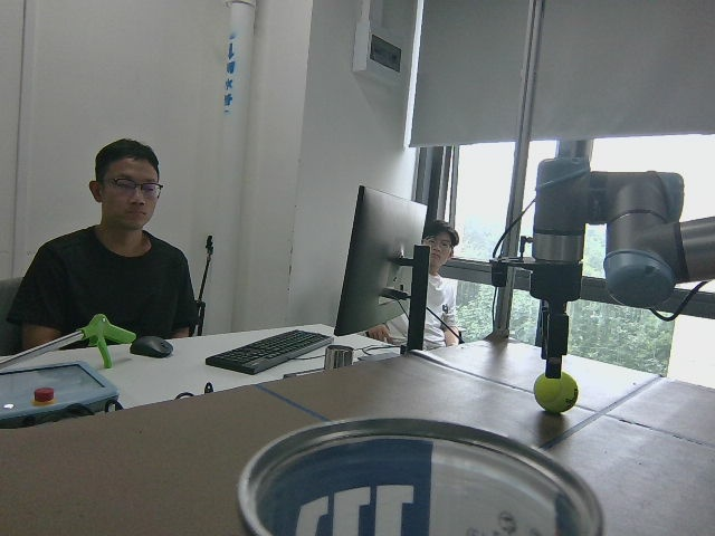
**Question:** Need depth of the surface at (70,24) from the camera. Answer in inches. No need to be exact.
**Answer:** Around 92 inches.

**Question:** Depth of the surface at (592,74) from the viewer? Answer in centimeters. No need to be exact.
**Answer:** That's 238 centimeters.

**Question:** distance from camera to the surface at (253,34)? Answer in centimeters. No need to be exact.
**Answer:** That's 264 centimeters.

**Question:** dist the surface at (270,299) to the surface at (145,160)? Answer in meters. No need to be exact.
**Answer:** That's roughly 1.20 meters.

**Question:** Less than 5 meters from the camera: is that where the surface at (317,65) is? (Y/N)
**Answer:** Y

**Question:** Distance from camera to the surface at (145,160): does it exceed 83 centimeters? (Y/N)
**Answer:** Y

